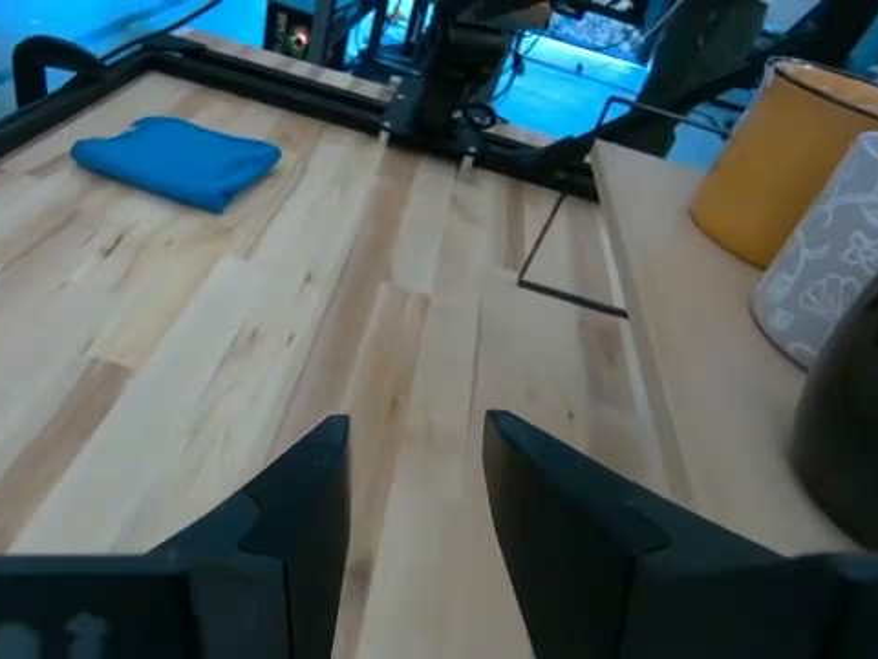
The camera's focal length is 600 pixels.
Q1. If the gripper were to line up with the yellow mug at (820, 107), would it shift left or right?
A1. right

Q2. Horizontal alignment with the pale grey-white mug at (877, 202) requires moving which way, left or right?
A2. right

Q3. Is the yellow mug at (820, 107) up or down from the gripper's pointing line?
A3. up

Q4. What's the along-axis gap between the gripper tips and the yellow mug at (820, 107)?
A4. 0.234 metres

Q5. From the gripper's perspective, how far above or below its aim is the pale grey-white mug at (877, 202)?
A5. up by 0.024 metres

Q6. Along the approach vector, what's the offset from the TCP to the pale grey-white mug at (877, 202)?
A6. 0.155 metres

